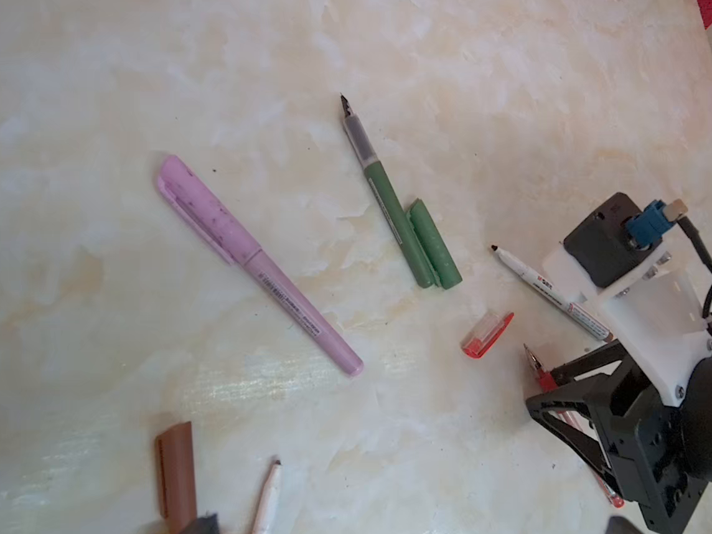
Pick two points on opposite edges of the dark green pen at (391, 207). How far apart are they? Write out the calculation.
Actual size ≈ 11.8 cm
Edge pixels: (342, 106), (429, 285)
Apparent size = √((429 - 342)² + (285 - 106)²) = 199 px
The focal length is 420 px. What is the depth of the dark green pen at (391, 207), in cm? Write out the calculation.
Distance = focal length × actual size / apparent size = 420 × 11.8 / 199 = 24.9 cm
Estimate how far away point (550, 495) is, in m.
0.290
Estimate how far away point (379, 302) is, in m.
0.253
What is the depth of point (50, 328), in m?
0.174
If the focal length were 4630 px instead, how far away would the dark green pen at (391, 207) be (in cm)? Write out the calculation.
Distance = focal length × actual size / apparent size = 4630 × 11.8 / 199 = 274.5 cm
